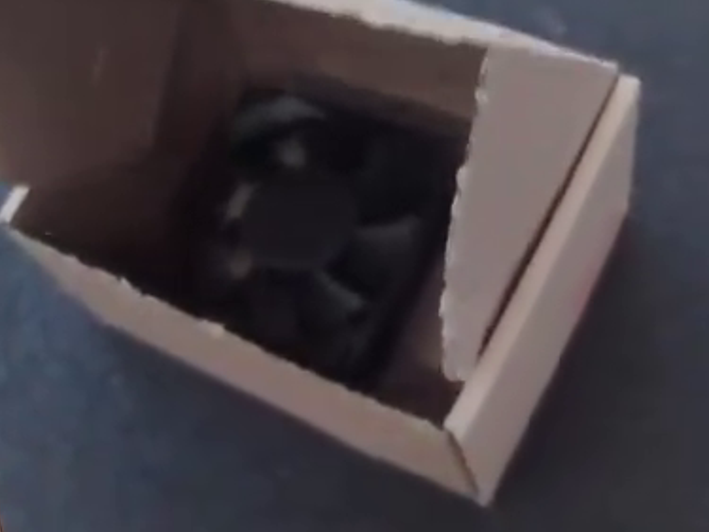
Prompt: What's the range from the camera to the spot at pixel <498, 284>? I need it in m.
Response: ~0.278 meters

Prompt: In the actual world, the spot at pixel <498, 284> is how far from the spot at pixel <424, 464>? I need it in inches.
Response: ~3.2 inches

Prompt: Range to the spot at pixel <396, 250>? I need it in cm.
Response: ~37.3 centimeters

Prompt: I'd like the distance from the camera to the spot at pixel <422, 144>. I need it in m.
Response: ~0.388 meters

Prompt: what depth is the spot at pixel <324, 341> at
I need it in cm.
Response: ~37.2 centimeters

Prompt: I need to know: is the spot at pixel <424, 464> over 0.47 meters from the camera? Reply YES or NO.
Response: NO

